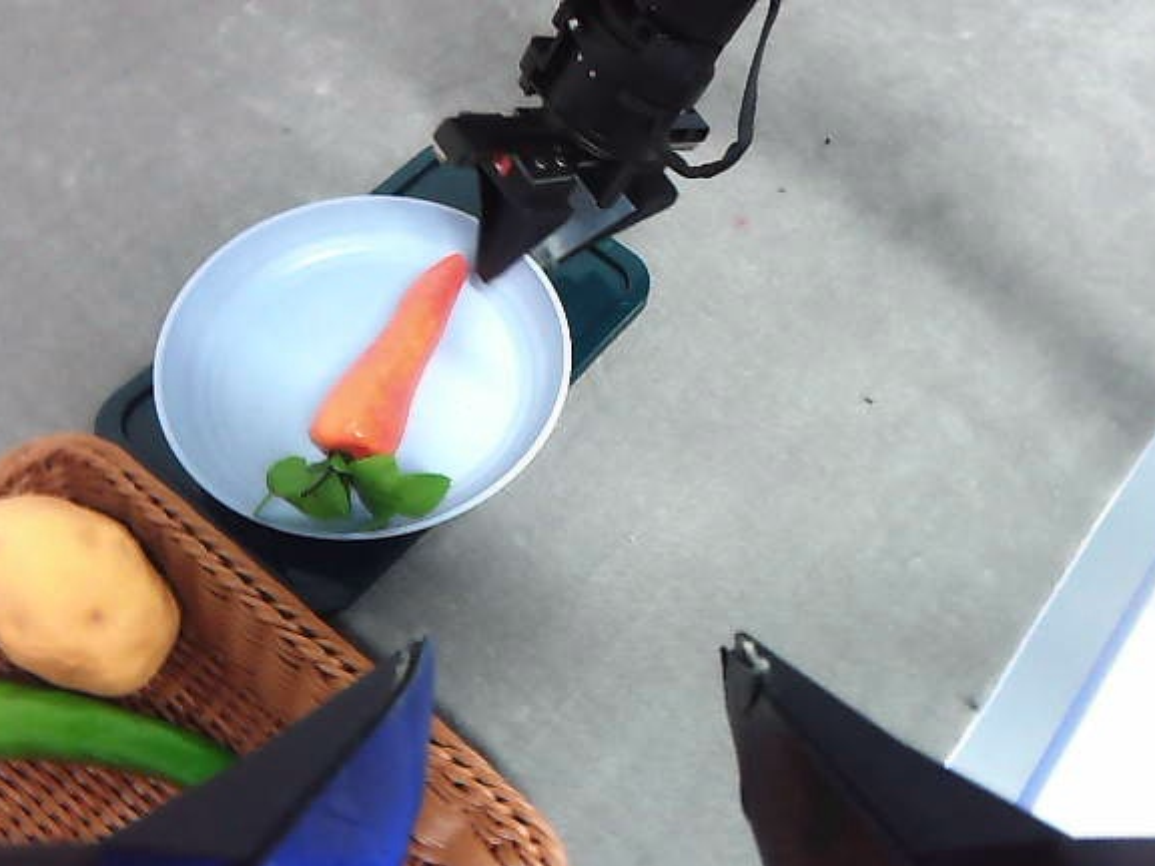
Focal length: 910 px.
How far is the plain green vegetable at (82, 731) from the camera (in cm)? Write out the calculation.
Real size ≈ 2.5 cm
Edges: (77, 763), (88, 698)
Size in pixels = √((88 - 77)² + (763 - 698)²) = 66 px
Distance from the camera = focal length · real size / size in pixels = 910 · 2.5 / 66 = 34.5 cm
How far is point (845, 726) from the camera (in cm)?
10.0
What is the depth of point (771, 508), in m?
0.46
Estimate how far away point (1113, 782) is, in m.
0.41
